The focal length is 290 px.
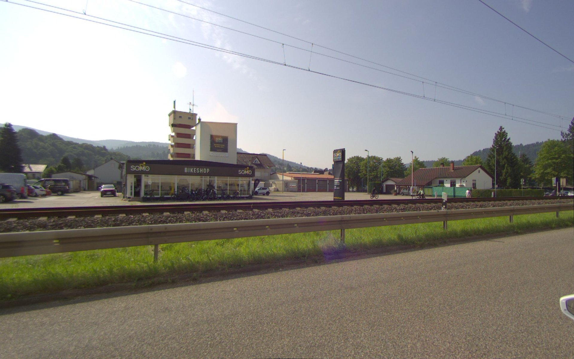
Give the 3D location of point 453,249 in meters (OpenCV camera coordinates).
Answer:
(3.80, 1.50, 6.78)

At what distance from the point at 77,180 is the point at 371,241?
73.5 metres

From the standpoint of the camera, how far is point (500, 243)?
7.76 meters

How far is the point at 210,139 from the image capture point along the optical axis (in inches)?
2401

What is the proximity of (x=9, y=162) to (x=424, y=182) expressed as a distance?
10383cm

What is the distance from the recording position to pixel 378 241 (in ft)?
22.2

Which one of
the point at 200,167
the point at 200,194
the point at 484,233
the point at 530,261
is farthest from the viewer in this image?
the point at 200,167

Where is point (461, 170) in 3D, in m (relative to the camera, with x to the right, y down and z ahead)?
(32.39, -1.91, 55.23)

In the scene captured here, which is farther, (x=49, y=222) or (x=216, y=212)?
(x=216, y=212)

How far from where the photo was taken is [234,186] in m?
38.0

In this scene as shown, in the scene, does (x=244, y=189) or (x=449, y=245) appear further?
(x=244, y=189)

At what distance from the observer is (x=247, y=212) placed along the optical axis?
10.2m

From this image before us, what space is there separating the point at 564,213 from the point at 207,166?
30.9 meters

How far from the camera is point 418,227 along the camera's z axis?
28.5 feet

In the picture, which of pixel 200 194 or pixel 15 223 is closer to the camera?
pixel 15 223

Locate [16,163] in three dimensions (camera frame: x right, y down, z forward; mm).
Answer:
(-72942, -4557, 78707)

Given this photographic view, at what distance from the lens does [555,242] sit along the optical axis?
7.74m

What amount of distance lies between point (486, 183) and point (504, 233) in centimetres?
5845

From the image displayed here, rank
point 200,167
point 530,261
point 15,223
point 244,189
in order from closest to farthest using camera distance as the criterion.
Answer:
point 530,261 < point 15,223 < point 200,167 < point 244,189

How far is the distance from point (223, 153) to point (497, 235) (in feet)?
189

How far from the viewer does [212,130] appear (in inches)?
2411

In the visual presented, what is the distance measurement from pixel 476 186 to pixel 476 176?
9327 millimetres

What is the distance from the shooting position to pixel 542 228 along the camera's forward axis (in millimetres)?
10448
